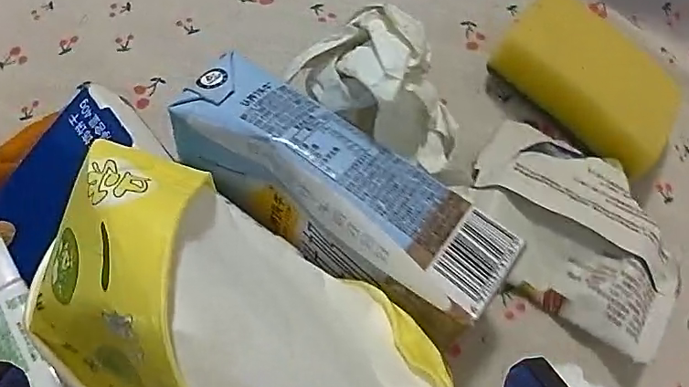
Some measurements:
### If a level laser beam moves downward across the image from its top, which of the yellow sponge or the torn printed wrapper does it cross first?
the yellow sponge

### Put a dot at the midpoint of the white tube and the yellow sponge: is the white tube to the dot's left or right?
left

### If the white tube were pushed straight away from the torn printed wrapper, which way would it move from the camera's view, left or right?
left

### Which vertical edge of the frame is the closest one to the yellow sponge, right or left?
right

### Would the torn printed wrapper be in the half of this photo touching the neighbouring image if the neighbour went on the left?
no

